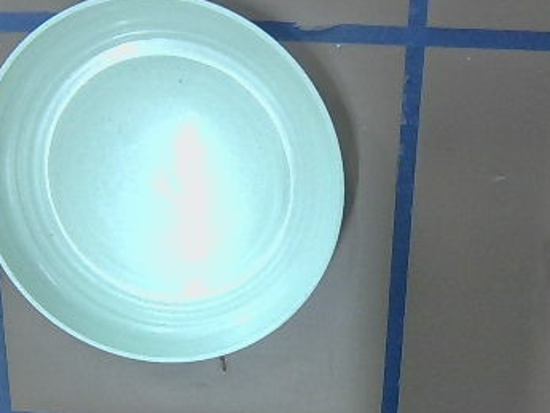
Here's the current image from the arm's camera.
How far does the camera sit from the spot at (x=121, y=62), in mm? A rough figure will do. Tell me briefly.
Along the camera's viewing axis, the spot at (x=121, y=62) is 407 mm out.

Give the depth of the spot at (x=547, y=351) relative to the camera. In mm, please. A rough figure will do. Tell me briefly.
The depth of the spot at (x=547, y=351) is 423 mm.

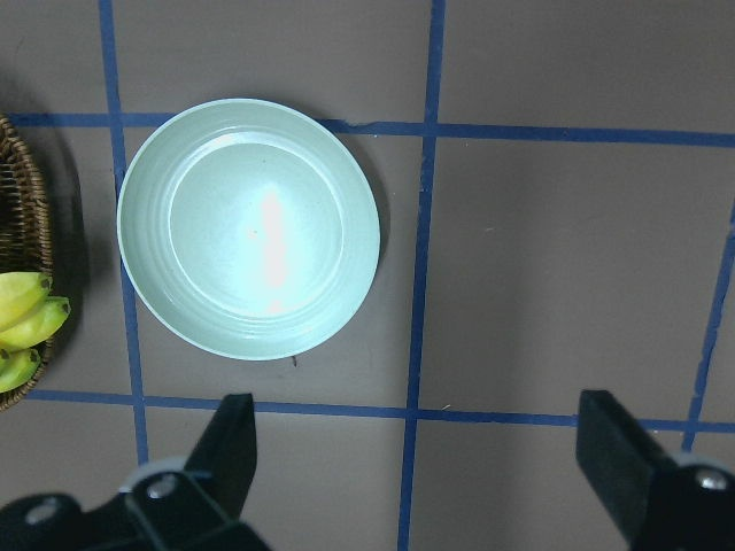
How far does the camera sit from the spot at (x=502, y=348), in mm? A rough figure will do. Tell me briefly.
Along the camera's viewing axis, the spot at (x=502, y=348) is 445 mm out.

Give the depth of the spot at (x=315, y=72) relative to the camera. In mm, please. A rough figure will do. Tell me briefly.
The depth of the spot at (x=315, y=72) is 394 mm.

